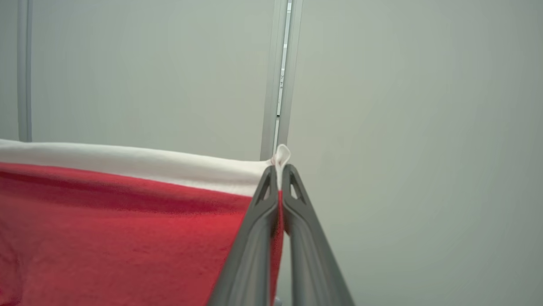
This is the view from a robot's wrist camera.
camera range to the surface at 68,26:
74.7 cm
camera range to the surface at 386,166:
58.8 cm
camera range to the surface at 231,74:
64.7 cm
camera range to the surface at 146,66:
70.1 cm
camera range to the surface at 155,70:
69.5 cm
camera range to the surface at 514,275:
54.0 cm
